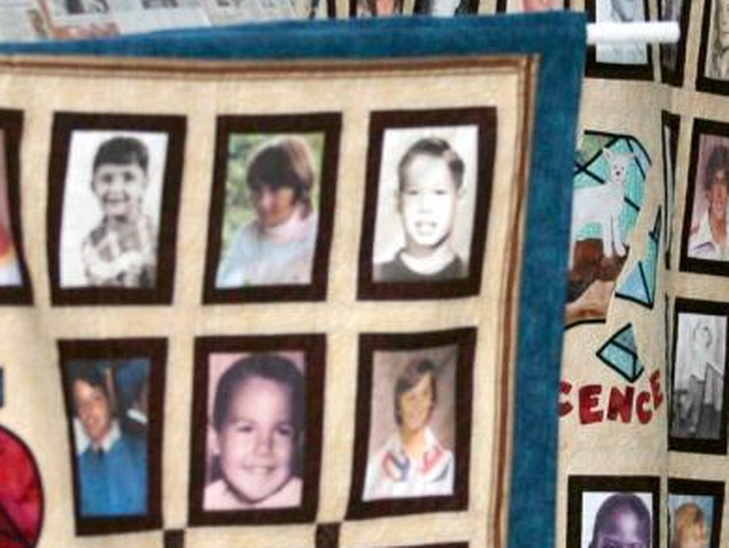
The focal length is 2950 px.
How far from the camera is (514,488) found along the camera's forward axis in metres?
3.36

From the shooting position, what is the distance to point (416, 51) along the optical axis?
127 inches

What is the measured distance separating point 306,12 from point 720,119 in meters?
0.67

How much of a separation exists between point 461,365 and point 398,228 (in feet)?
0.59

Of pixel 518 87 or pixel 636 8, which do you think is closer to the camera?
pixel 518 87

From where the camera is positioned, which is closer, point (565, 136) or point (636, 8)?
point (565, 136)

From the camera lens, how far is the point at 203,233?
10.4 ft

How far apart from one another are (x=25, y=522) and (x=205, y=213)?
377 mm

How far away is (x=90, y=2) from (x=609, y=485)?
1176mm

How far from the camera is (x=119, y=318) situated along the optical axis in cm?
317

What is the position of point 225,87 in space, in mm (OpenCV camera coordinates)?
(-148, -199, 3158)

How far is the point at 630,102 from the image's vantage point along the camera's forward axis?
160 inches

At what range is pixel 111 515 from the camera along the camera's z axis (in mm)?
3202

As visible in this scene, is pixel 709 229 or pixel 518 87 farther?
pixel 709 229

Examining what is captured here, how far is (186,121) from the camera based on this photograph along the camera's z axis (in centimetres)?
315

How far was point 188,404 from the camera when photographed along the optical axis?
3.21 m

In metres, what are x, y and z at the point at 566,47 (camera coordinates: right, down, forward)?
(0.22, -0.25, 3.27)

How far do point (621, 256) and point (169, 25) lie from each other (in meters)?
0.92

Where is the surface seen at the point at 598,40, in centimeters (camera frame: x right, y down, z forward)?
(27, -27, 343)

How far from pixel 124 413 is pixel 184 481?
0.10 m

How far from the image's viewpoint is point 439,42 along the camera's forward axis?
10.6 feet
